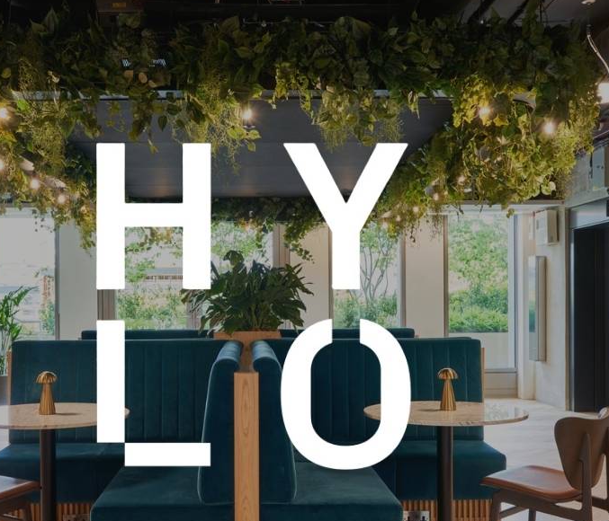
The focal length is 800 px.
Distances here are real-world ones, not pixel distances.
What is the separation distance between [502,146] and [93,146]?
456 cm

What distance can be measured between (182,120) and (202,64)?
330 mm

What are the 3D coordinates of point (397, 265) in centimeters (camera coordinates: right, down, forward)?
(134, 8, 1174)

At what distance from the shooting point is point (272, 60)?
12.8 ft

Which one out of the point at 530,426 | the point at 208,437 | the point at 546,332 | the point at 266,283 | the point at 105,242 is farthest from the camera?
the point at 546,332

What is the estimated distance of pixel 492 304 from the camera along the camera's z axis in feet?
39.5

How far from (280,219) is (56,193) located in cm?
316

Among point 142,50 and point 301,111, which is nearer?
point 142,50

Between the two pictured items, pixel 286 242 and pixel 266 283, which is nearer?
pixel 266 283

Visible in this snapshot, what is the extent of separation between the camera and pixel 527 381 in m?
11.4

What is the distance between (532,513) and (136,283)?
8192 mm

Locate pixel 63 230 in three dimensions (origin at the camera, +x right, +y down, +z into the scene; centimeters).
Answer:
(-343, -43, 1118)

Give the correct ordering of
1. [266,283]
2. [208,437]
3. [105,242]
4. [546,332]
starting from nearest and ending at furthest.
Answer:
[208,437] → [105,242] → [266,283] → [546,332]

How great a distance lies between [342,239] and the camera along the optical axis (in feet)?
13.8

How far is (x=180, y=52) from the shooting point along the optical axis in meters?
3.85

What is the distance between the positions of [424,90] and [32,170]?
13.3 ft

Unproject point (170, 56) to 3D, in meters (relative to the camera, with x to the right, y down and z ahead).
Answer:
(-0.65, -0.99, 3.89)

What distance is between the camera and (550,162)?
4340 mm

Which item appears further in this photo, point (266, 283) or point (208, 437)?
point (266, 283)

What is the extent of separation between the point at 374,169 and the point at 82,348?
2.34 metres

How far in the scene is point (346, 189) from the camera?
1023 centimetres

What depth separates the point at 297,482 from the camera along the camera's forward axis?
12.2 ft

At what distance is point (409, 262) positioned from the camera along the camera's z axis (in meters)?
11.7
